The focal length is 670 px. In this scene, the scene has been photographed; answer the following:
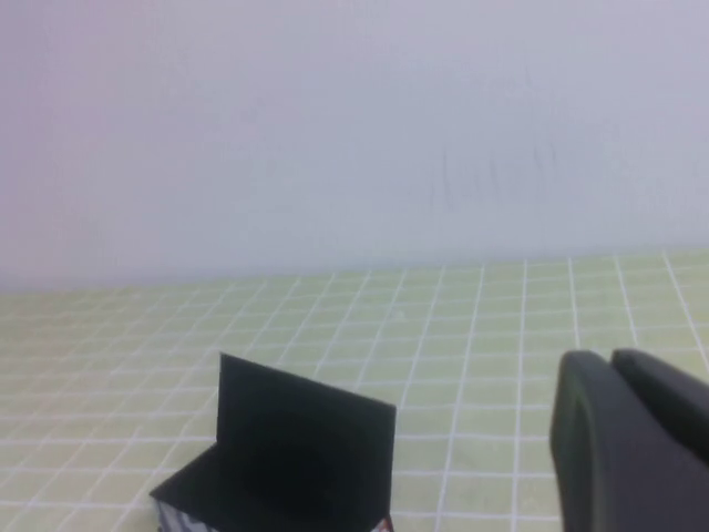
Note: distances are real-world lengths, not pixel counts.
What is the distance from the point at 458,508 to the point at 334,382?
7.83 inches

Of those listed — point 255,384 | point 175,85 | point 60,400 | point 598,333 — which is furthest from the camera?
point 175,85

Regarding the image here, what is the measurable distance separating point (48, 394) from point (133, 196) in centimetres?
30.5

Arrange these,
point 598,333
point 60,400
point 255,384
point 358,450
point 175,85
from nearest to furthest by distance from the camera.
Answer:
point 358,450, point 255,384, point 598,333, point 60,400, point 175,85

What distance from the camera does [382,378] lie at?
0.598 meters

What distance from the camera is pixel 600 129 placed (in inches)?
27.96

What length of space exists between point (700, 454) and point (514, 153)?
0.698 meters

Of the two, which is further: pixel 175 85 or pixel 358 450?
pixel 175 85

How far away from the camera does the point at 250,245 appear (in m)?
0.889

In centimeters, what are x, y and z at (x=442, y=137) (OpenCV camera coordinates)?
(10.2, -16.1, 76.2)

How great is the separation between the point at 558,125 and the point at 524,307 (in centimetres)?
20.4

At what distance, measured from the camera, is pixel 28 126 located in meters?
0.898

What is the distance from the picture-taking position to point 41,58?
0.848 meters

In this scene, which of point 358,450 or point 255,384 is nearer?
point 358,450

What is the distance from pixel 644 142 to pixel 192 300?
1.842 feet

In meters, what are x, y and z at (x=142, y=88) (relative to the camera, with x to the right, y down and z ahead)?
(-0.257, -0.236, 0.829)

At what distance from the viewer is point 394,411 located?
0.390 m

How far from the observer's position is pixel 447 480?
0.463 m

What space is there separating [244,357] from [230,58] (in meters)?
0.349

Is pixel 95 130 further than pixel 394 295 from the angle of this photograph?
Yes

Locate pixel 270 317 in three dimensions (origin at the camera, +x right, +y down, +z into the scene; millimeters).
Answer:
(-94, 43, 771)

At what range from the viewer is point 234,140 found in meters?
0.828

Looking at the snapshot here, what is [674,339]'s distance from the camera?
57.0 centimetres
